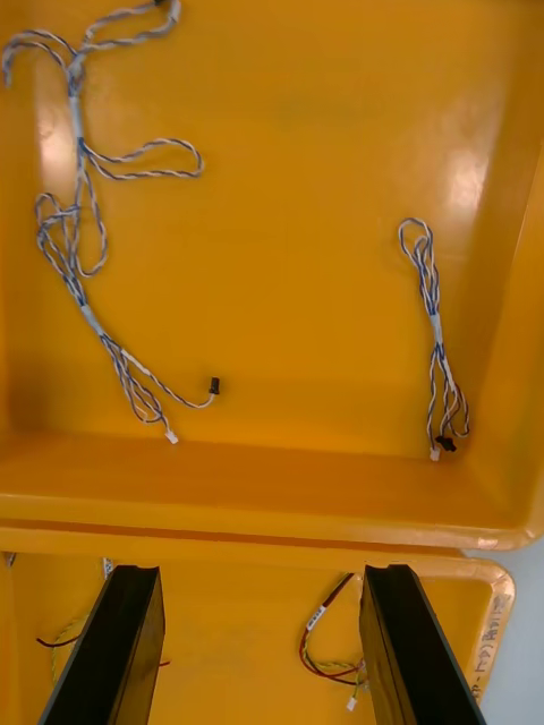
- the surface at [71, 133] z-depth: 0.238 metres
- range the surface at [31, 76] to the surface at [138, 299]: 0.126 metres
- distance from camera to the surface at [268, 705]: 0.360 metres
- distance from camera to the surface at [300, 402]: 0.286 metres
